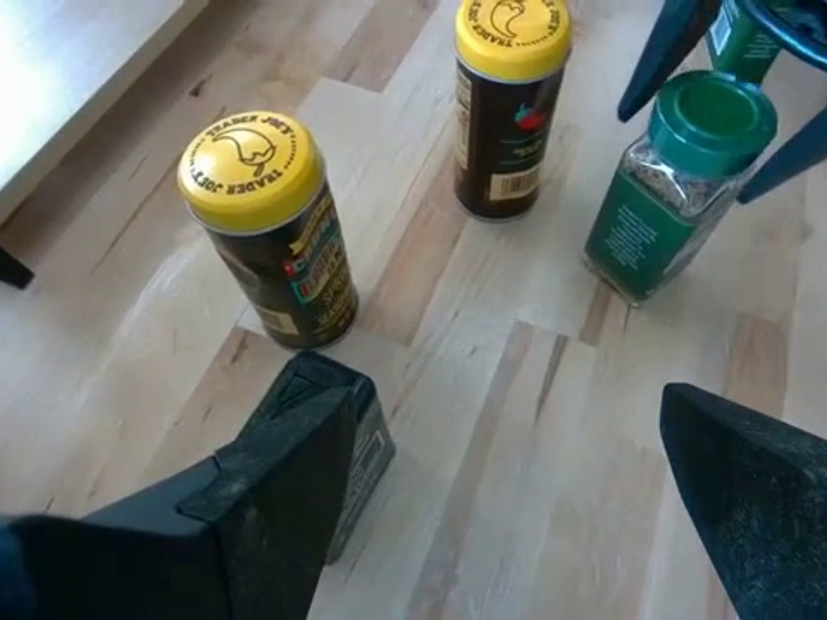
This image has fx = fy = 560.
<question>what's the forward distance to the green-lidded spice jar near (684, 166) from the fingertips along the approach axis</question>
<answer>11.5 cm.</answer>
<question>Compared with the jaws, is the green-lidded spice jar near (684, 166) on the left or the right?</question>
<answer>Right.</answer>
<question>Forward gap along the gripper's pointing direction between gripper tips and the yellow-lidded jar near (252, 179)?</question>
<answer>9.2 cm.</answer>
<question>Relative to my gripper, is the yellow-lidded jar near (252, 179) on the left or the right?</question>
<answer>Left.</answer>
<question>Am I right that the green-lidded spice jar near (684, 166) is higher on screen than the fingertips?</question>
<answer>Yes.</answer>
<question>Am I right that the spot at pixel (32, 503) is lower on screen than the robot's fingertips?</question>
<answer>Yes.</answer>
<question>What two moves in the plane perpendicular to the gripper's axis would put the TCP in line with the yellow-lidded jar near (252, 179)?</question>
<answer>Left: 7.6 cm, up: 3.5 cm.</answer>
